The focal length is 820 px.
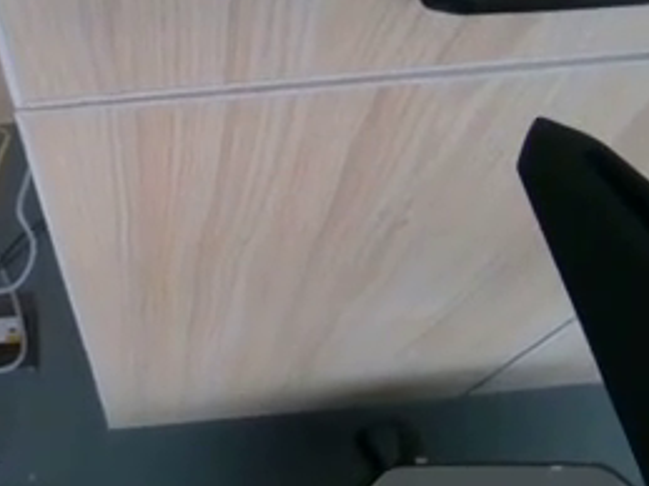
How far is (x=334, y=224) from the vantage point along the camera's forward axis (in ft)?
1.69

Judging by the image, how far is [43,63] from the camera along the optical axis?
311 mm

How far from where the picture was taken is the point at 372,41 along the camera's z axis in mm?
349

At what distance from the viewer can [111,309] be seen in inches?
22.75

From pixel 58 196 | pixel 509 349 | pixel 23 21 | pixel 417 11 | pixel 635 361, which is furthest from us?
pixel 509 349

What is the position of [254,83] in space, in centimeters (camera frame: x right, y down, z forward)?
(-3.0, -6.9, 35.7)

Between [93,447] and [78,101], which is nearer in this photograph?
[78,101]

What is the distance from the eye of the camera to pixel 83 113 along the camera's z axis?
0.35m

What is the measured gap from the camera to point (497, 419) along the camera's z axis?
1.05m

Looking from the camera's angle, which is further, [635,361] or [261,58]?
[261,58]

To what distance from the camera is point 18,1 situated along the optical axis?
0.908 ft

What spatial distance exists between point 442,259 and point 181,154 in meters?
0.26

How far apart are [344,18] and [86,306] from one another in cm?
32.0

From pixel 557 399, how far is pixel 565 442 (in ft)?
0.16

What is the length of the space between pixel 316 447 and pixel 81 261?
22.63 inches

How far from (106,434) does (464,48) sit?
73.9cm

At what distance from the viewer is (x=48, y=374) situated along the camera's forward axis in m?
0.97

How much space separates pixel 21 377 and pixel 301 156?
0.67m

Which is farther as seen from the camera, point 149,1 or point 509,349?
point 509,349

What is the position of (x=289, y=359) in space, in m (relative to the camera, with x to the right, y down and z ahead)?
(-0.034, 0.106, 0.784)

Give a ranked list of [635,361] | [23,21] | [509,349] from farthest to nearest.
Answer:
[509,349]
[23,21]
[635,361]

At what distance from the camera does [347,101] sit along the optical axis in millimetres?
387

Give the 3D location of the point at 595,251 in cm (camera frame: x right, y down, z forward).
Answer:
(3.5, 0.1, 12.1)
